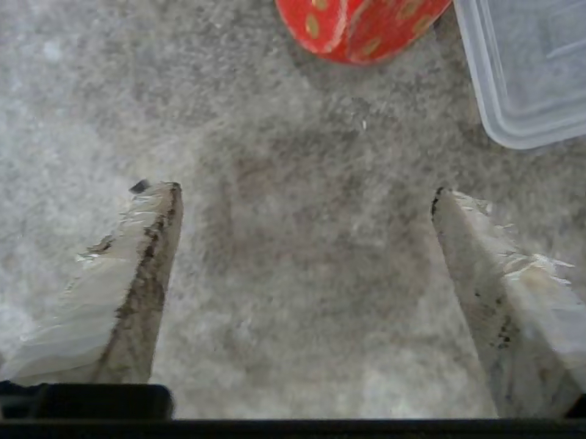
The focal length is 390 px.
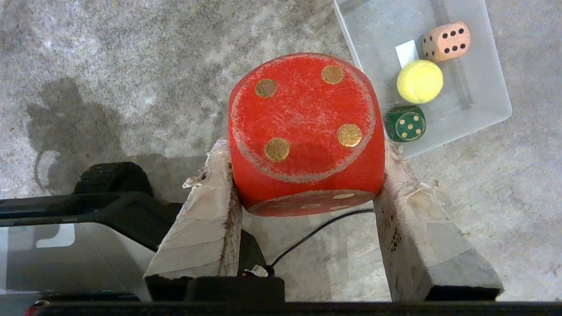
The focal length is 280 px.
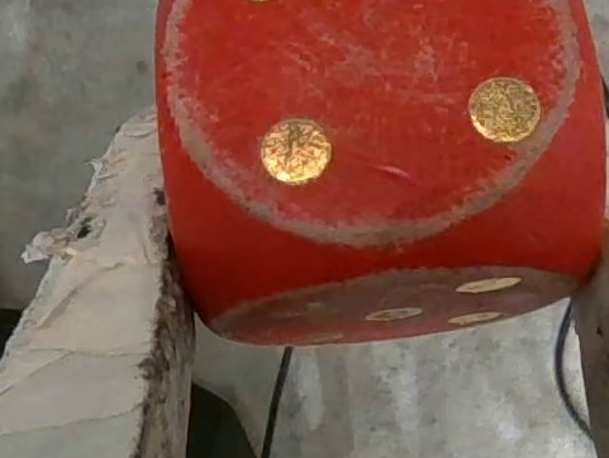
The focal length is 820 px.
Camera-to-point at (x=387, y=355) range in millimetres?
560
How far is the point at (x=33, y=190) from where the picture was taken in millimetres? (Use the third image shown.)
532
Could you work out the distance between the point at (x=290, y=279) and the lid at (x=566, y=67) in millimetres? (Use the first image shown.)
157
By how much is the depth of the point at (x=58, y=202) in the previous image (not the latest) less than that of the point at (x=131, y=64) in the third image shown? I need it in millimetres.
167
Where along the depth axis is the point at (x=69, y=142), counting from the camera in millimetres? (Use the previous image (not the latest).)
534
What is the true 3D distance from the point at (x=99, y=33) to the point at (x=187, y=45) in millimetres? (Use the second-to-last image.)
151
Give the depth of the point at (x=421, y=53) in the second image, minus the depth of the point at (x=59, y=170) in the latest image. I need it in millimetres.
-83
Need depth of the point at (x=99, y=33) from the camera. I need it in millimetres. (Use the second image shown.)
470
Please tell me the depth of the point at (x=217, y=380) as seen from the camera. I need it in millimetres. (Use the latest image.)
572
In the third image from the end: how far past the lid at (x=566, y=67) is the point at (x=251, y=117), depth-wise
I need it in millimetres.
48
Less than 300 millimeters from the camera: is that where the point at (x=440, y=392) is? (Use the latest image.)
No
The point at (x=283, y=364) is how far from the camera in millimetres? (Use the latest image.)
560
